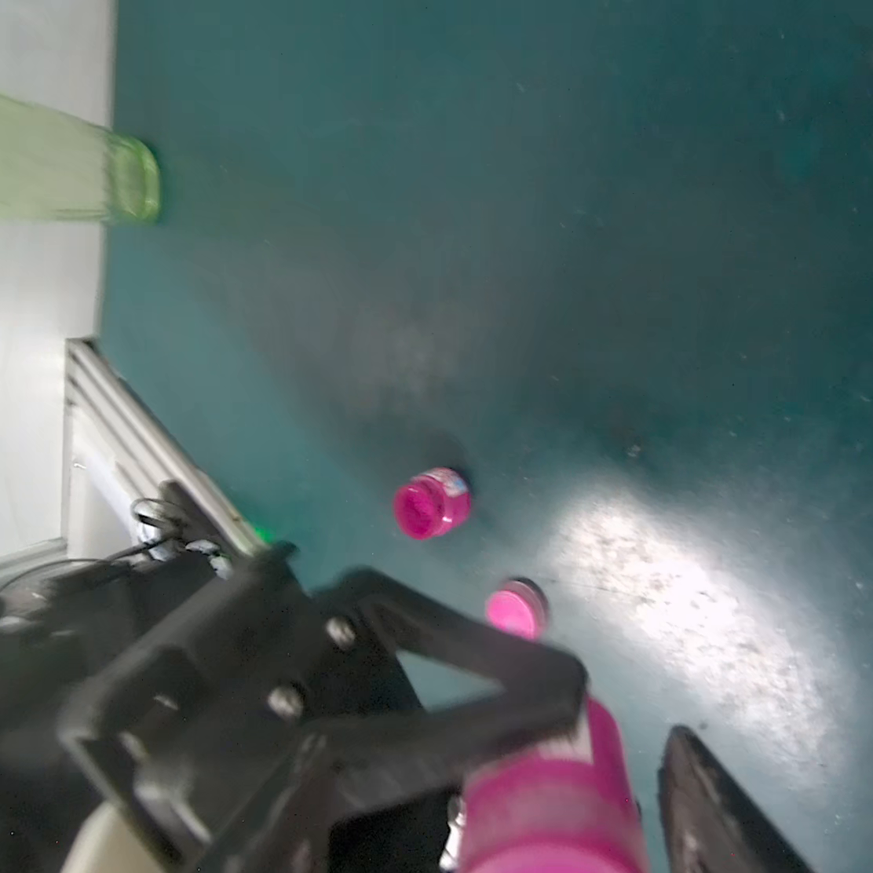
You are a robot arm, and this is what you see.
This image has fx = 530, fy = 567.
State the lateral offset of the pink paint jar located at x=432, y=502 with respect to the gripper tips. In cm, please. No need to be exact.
3 left
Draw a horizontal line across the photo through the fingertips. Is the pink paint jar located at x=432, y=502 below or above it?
above
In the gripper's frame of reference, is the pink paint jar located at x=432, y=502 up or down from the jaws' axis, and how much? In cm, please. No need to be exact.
6 down
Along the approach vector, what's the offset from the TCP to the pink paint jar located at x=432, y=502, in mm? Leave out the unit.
187
